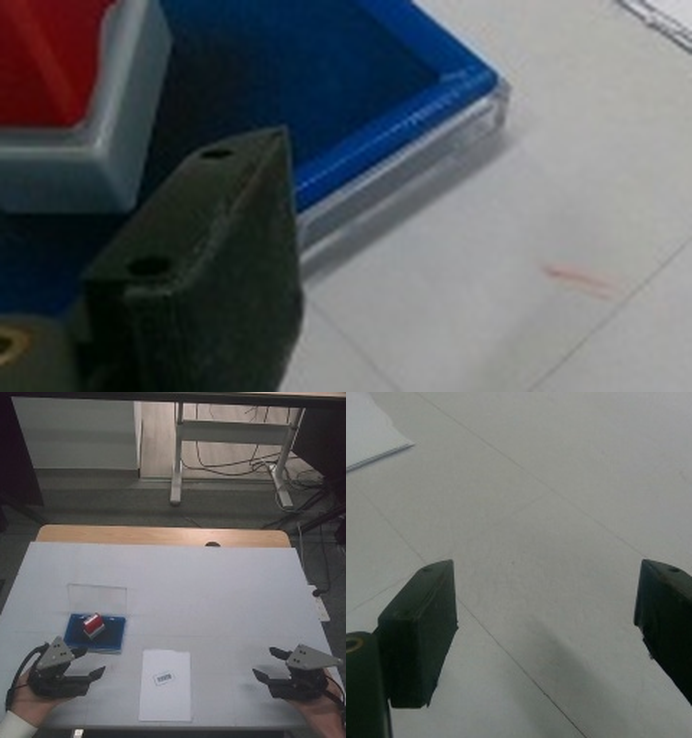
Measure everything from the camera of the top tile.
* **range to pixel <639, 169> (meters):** 0.17
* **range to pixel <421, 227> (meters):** 0.17
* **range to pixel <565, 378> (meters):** 0.15
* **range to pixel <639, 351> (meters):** 0.15
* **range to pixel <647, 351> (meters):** 0.15
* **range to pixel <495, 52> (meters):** 0.19
